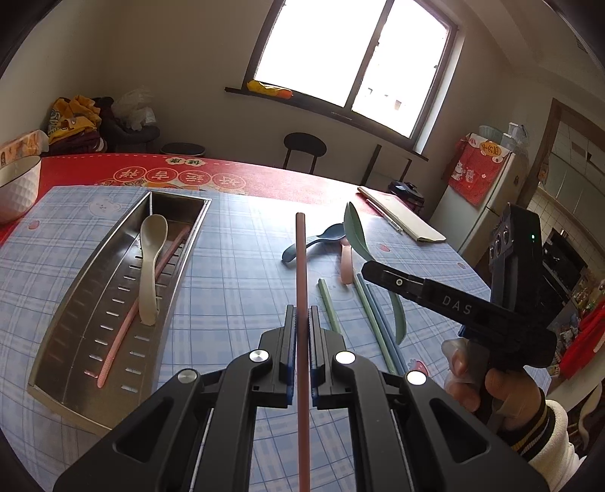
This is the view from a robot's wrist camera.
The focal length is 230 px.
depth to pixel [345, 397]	67 mm
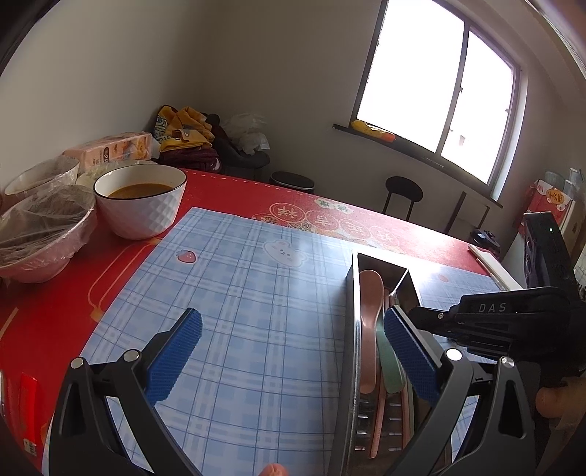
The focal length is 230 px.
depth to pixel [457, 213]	1308 mm
